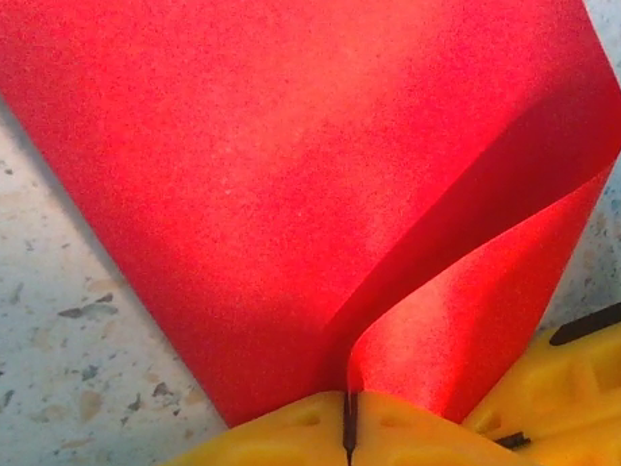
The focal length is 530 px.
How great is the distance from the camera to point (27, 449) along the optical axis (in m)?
0.07

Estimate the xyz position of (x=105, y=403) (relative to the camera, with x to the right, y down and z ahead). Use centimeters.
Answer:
(-2.9, 2.4, 7.6)

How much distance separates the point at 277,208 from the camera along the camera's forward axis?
7.9cm

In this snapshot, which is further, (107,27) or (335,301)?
(335,301)

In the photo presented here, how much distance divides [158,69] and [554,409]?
3.53 inches

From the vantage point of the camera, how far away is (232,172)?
0.247 feet

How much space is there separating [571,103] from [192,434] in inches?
3.67

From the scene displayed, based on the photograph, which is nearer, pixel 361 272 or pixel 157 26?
pixel 157 26

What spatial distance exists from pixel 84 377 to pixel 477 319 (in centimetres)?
6.8

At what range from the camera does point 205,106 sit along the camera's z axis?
72 millimetres

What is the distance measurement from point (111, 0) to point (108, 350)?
0.149ft

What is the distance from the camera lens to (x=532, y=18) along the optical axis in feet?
0.31

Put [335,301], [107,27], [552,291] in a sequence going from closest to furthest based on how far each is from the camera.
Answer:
[107,27]
[335,301]
[552,291]

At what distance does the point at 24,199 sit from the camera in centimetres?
6.6

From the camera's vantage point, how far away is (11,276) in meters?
0.07

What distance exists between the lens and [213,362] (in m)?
0.08

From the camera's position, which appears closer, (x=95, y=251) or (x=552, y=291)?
(x=95, y=251)

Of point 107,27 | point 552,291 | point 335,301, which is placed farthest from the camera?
point 552,291

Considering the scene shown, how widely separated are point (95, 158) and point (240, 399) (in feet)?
0.14

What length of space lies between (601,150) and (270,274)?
7.8 cm

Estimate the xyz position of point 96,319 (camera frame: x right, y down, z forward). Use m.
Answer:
(-0.029, 0.012, 0.073)

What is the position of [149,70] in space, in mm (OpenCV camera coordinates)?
(-20, -21, 68)

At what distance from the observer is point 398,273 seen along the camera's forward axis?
92 mm
